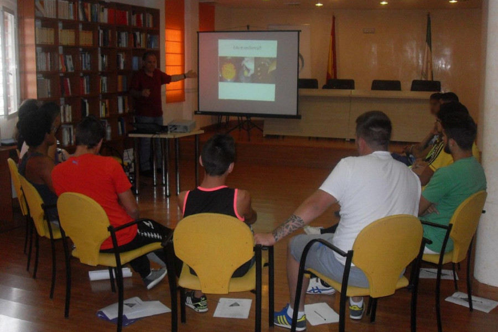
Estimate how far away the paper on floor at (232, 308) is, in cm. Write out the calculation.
Opposite edges: (216, 307), (250, 309)
Real span across the view ≈ 21.5 cm
Apparent span = √((250 - 216)² + (309 - 307)²) = 34 px
Focal length ≈ 510 px
Distance from the camera = focal length × real span / apparent span = 510 × 21.5 / 34 = 322.5 cm
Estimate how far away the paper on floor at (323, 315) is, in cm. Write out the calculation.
Opposite edges: (305, 314), (338, 314)
Real span across the view ≈ 20.0 cm
Apparent span = 338 - 305 = 33 px
Distance from the camera = focal length × real span / apparent span = 510 × 20.0 / 33 = 309.1 cm
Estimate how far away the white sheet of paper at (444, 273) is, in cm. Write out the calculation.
Opposite edges: (419, 273), (457, 274)
Real span across the view ≈ 28.3 cm
Apparent span = √((457 - 419)² + (274 - 273)²) = 38 px
Distance from the camera = focal length × real span / apparent span = 510 × 28.3 / 38 = 379.8 cm
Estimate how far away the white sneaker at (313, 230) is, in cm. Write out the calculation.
Opposite edges: (303, 229), (321, 231)
Real span across the view ≈ 14.6 cm
Apparent span = √((321 - 303)² + (231 - 229)²) = 18 px
Distance from the camera = focal length × real span / apparent span = 510 × 14.6 / 18 = 413.7 cm
